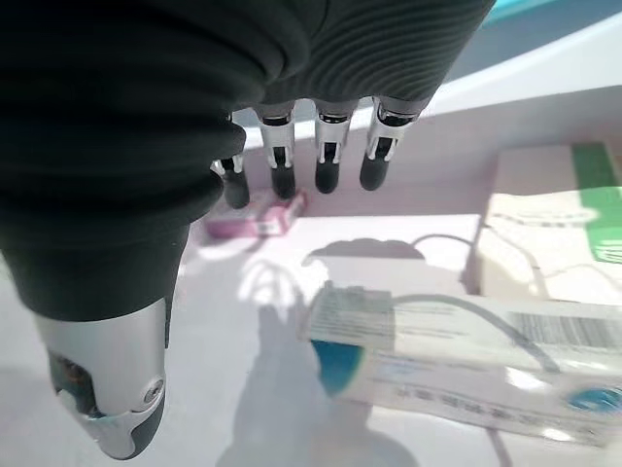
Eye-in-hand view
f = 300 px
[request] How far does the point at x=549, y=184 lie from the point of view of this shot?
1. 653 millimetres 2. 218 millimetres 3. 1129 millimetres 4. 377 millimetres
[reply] 2. 218 millimetres
